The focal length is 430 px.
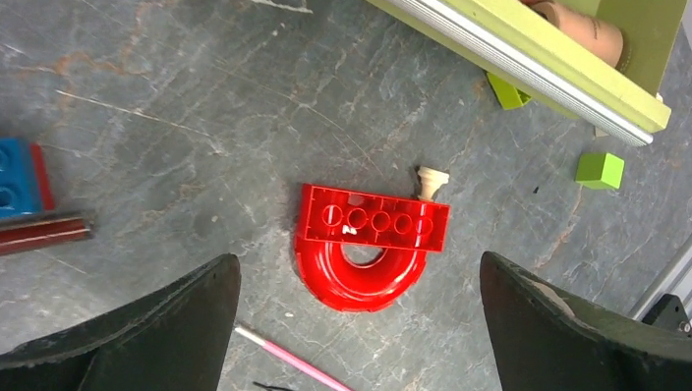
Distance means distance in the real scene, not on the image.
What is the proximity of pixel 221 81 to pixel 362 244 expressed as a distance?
0.124m

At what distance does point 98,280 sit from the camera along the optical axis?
0.223 meters

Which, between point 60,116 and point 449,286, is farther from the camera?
point 449,286

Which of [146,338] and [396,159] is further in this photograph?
[396,159]

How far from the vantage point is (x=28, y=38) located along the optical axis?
0.693 feet

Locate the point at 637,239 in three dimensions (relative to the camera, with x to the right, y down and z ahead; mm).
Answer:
(280, 42, 392)

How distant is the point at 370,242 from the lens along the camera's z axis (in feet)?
0.853

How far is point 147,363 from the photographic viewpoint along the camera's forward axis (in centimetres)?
8.6

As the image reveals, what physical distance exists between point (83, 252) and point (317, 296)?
12.9cm

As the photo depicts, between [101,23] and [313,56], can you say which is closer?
[101,23]

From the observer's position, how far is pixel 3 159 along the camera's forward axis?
0.568 ft

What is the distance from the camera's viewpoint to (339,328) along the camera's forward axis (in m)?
0.275

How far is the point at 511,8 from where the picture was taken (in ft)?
0.520

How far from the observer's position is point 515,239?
1.088 ft

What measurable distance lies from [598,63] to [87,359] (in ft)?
0.662

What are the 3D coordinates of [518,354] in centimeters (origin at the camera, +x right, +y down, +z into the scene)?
(4.6, 4.2, 10.8)

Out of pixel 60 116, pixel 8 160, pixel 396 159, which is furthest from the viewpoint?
pixel 396 159

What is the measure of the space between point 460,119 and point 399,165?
6.2 centimetres

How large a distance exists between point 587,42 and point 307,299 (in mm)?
209

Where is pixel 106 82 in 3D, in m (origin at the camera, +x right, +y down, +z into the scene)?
(-0.123, -0.058, 0.224)

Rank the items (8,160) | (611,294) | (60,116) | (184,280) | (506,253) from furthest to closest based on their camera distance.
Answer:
(611,294), (506,253), (60,116), (8,160), (184,280)

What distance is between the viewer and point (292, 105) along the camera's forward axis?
261 millimetres

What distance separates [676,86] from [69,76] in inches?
20.02
